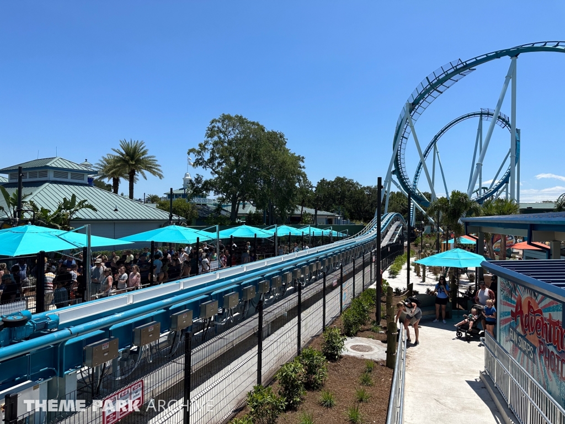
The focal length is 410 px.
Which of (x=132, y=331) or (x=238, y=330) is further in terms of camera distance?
(x=238, y=330)

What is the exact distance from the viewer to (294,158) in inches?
1758

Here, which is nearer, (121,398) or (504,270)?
(121,398)

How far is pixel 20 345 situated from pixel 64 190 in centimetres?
2712

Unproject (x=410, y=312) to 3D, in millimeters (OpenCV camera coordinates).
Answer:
(3160, 2481, 10023)

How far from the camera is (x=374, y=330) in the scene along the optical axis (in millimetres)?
10602

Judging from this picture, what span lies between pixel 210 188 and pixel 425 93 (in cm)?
2405

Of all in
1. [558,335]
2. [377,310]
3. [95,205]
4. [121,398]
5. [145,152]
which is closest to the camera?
[121,398]

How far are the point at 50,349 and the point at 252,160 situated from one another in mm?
38569

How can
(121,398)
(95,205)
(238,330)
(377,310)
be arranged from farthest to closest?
(95,205) > (377,310) > (238,330) > (121,398)

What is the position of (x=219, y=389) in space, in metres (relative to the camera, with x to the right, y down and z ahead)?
(-0.94, 2.64, 6.05)

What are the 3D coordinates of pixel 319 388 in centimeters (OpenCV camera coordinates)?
(63, 298, 685)

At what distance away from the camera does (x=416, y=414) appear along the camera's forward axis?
6199mm

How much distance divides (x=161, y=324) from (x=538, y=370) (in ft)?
17.9

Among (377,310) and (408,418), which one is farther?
(377,310)

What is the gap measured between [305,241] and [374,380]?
87.2 ft

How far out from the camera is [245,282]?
9398 millimetres

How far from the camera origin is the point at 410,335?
34.9ft

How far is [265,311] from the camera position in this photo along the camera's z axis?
36.1 feet

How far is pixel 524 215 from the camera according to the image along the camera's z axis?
41.8 ft

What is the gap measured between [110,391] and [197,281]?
304cm

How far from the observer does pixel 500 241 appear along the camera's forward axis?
28.9 meters

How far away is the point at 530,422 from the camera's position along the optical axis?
5105 mm
